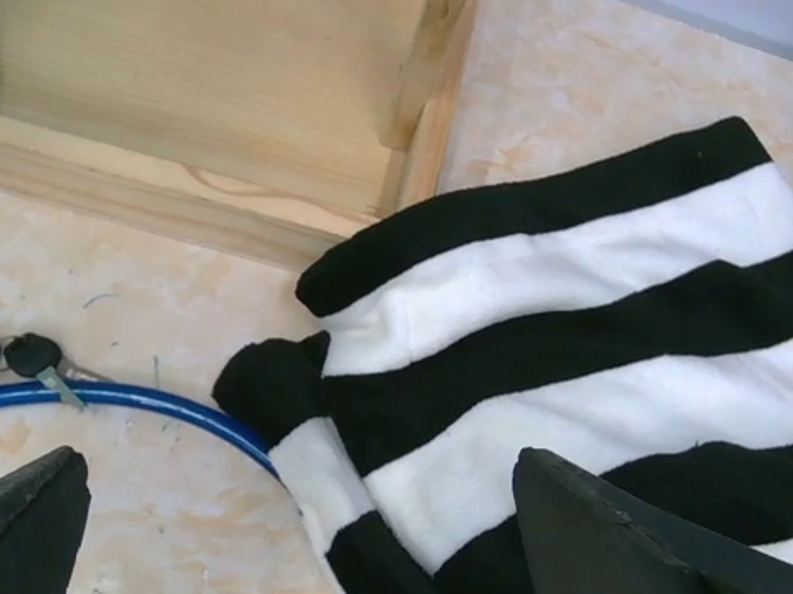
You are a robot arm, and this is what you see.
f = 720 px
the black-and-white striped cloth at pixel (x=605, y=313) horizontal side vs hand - right
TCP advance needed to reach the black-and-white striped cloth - 18.6 cm
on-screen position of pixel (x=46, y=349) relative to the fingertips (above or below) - above
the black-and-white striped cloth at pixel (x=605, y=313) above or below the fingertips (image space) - above
